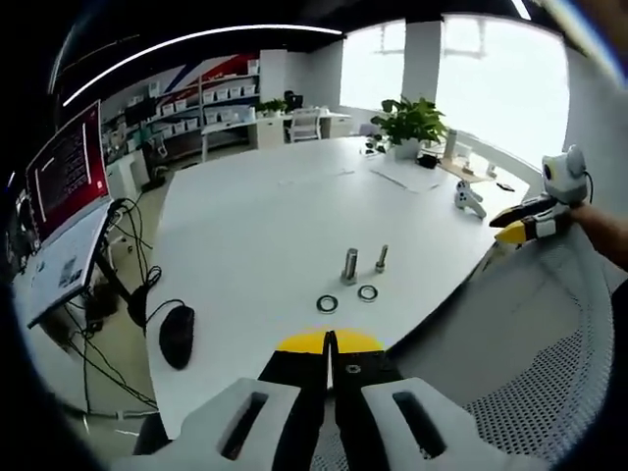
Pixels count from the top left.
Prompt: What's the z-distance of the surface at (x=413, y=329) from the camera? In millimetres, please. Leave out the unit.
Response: 293

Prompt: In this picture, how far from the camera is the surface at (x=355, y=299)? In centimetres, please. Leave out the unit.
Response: 34.2

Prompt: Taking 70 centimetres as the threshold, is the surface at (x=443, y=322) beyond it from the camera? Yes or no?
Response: no

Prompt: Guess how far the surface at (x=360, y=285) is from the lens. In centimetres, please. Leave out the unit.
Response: 36.7

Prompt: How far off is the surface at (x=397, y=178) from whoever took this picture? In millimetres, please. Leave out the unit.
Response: 777

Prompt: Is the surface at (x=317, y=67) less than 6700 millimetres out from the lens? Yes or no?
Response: yes

